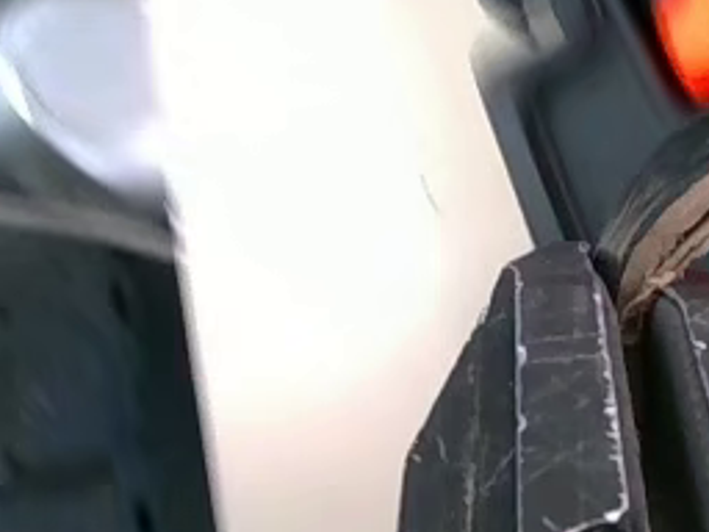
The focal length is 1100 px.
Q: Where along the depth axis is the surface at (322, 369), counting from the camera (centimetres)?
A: The surface at (322, 369) sits about 18.4 centimetres away.
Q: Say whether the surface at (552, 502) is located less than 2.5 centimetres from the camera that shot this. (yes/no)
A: no
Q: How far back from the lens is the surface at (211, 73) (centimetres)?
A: Maybe 20.7 centimetres.
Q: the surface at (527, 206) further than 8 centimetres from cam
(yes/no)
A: yes
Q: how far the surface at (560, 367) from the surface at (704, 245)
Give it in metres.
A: Around 0.023 metres, point to point.
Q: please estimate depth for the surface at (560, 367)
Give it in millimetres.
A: The camera is 72 millimetres from the surface at (560, 367).
